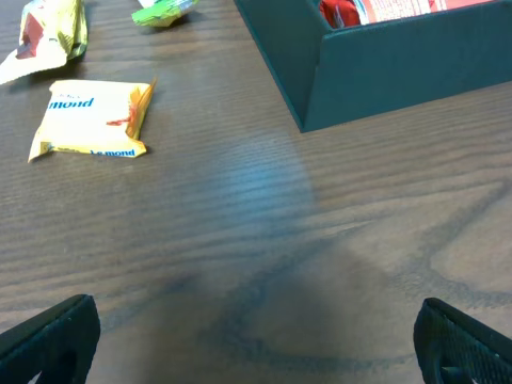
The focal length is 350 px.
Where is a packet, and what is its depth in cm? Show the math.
Position in the image: (92, 123)
Endpoints: (42, 121), (142, 121)
Size in pixels = 142 - 42 = 100 px
Actual size ≈ 6.1 cm
Depth = focal length * actual size / size in pixels = 350 * 6.1 / 100 = 21.4 cm
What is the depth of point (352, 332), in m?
0.18
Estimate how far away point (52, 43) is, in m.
0.24
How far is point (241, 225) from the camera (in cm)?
20.7
